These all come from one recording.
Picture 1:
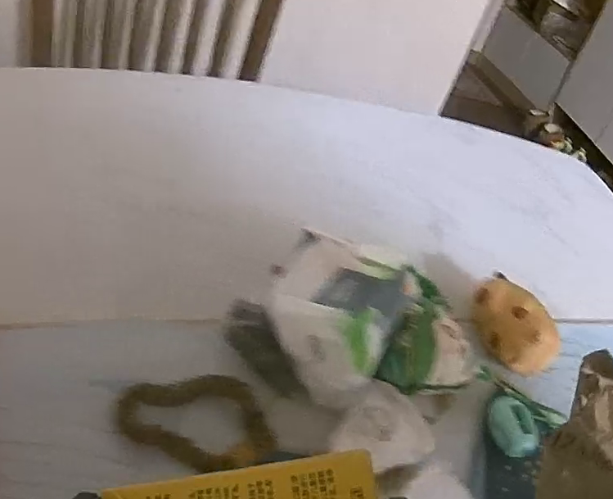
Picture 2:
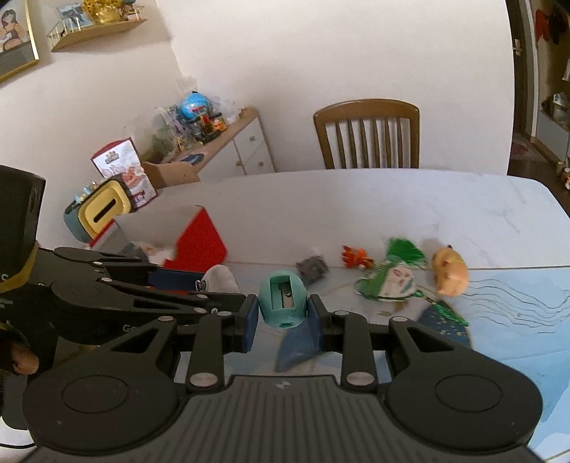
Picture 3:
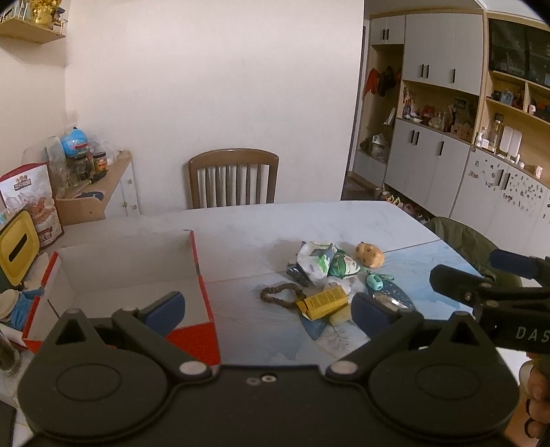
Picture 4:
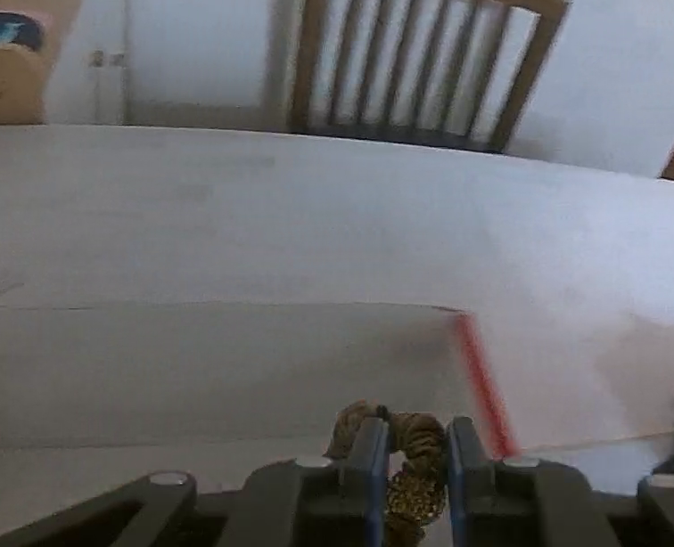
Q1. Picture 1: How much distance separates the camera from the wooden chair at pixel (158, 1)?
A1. Approximately 103.9cm.

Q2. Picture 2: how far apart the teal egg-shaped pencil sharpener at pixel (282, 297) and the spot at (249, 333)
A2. Approximately 4.6cm.

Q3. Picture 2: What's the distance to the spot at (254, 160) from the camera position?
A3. 117.4cm or so.

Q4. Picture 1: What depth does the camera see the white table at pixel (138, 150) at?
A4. The camera is 45.7cm from the white table at pixel (138, 150).

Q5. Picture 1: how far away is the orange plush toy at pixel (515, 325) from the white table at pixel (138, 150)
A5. It comes to 30.2cm.

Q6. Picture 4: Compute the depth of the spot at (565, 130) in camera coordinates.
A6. 140.1cm from the camera.

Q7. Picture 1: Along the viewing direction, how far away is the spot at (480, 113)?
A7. It's 265.1cm away.

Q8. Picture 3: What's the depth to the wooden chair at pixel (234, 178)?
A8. The wooden chair at pixel (234, 178) sits about 130.8cm away.

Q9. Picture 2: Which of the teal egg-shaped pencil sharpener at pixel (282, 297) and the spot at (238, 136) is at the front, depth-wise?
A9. That's the teal egg-shaped pencil sharpener at pixel (282, 297).

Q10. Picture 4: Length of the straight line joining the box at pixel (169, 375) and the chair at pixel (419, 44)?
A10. The distance is about 96.4cm.

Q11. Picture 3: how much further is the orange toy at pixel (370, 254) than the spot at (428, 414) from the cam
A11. 48.9cm behind.

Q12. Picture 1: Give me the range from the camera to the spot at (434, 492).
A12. That's 29.7cm.

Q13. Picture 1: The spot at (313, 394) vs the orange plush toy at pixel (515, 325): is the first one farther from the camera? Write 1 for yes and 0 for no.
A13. 0

